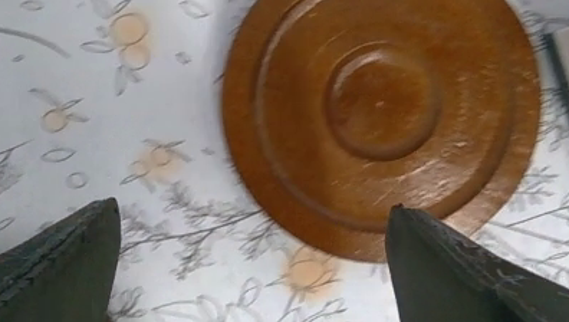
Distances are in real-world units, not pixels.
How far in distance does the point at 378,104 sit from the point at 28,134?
0.125 meters

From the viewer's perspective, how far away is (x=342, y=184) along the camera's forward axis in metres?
0.216

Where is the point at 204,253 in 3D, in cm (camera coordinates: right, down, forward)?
(-2.9, 3.3, 22.4)

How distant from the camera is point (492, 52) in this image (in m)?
0.213

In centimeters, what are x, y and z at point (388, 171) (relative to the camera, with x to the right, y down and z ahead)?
(3.6, 0.4, 21.8)

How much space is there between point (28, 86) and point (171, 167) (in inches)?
2.32

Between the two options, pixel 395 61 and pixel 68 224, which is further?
pixel 395 61

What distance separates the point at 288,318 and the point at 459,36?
11.6cm

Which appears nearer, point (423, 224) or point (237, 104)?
point (423, 224)

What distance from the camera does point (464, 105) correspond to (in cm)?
21.6

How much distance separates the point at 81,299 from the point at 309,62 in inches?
4.74

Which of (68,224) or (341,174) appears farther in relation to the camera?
(341,174)

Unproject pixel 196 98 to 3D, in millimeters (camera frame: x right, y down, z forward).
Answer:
(-32, -22, 219)

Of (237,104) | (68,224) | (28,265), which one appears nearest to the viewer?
(28,265)

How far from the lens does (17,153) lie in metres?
0.218

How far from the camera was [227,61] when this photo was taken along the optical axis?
211mm

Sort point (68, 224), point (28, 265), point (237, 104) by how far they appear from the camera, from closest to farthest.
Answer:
point (28, 265), point (68, 224), point (237, 104)

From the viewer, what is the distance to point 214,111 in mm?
219

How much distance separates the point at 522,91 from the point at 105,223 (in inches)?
5.84

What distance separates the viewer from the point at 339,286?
0.226m

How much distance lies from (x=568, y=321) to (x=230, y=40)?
16.0 centimetres

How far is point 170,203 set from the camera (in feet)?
0.727

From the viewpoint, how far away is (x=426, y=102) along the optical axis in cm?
21.6
